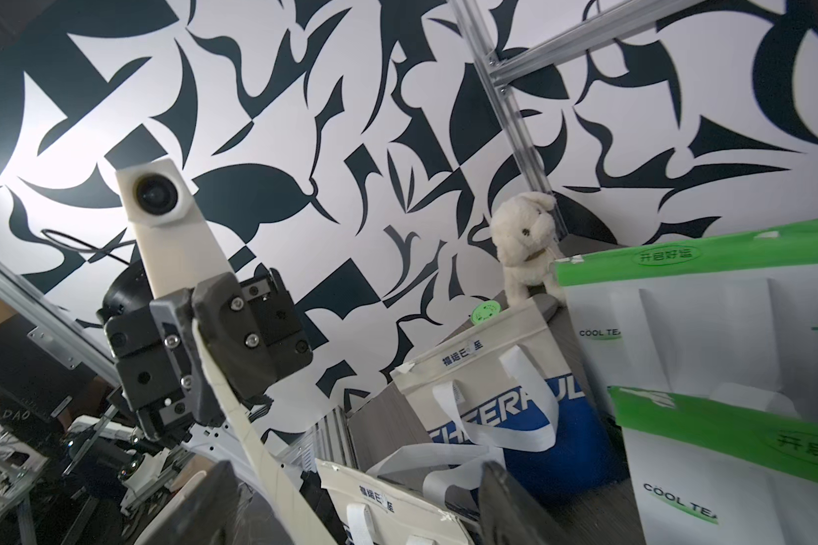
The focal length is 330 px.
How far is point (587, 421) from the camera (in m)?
0.387
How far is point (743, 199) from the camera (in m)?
0.472
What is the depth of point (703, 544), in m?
0.236
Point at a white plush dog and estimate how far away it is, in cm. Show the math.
Position in the image: (521, 222)
Edge pixels: (497, 256), (557, 247)
Size in the image = √((557 − 497)² + (256 − 247)²) = 61 px
Physical size ≈ 12.1 cm
Distance from the camera = focal length × physical size / size in the image = 330 × 12.1 / 61 = 65.5 cm
